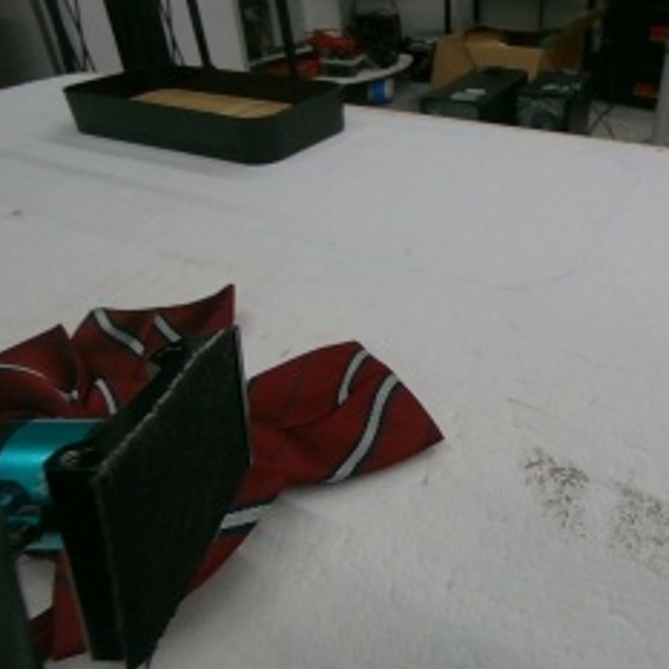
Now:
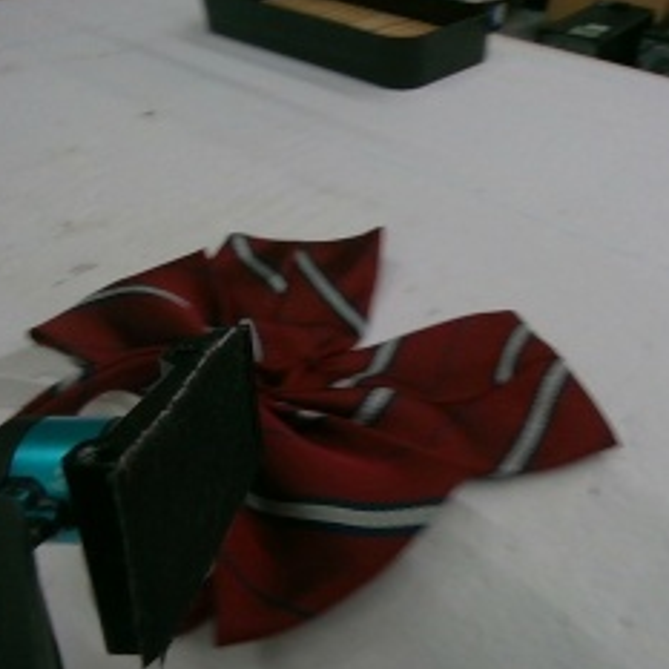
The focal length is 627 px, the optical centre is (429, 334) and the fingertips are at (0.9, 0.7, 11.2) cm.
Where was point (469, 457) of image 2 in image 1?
[306, 467]
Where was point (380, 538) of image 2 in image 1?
[225, 538]
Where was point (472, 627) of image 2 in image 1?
[310, 611]
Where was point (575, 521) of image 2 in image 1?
[407, 508]
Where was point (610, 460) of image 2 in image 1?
[438, 454]
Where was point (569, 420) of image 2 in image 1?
[399, 425]
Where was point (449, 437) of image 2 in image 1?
[288, 452]
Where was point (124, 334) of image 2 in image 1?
out of view
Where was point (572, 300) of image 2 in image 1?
[411, 324]
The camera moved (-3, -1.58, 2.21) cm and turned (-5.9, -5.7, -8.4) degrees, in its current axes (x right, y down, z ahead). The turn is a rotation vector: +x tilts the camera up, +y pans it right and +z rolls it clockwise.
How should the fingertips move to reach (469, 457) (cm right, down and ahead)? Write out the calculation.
In image 1: (306, 467)
Lens distortion: small
With the camera's turn undone = (306, 467) rotated by (5.9, 5.7, 8.4) degrees = (358, 385)
Parallax in x = 358 − 469 = -111 px
Pixels from centre = 358 − 429 = -71 px
Depth = (focal length × move right − pixels from centre × move ahead) / parallax = (627 × (-3) − (-71) × 2.21) / (-111) = (-1881 − (-156.91)) / (-111) = -1724.09 / (-111) = 15.5 cm
Right of the camera = (x − centre x) × depth / focal length = (469 − 429) × 15.5 / 627 = 1.0 cm
Down from the camera = (y − centre y) × depth / focal length = (457 − 334) × 15.5 / 627 = 3.0 cm
From the fingertips = (right, down, depth) − fingertips = (1.0, 3.0, 15.5) − (0.9, 0.7, 11.2) = (0.1, 2.3, 4.3) cm
Between the fingers? no
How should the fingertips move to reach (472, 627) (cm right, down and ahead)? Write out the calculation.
In image 1: (310, 611)
Lens distortion: small
With the camera's turn undone = (310, 611) rotated by (5.9, 5.7, 8.4) degrees = (344, 519)
Parallax in x = 344 − 472 = -128 px
Pixels from centre = 344 − 429 = -85 px
Depth = (focal length × move right − pixels from centre × move ahead) / parallax = (627 × (-3) − (-85) × 2.21) / (-128) = (-1881 − (-187.85)) / (-128) = -1693.15 / (-128) = 13.2 cm
Right of the camera = (x − centre x) × depth / focal length = (472 − 429) × 13.2 / 627 = 0.9 cm
Down from the camera = (y − centre y) × depth / focal length = (627 − 334) × 13.2 / 627 = 6.2 cm
From the fingertips = (right, down, depth) − fingertips = (0.9, 6.2, 13.2) − (0.9, 0.7, 11.2) = (0.0, 5.5, 2.0) cm
Between the fingers? no
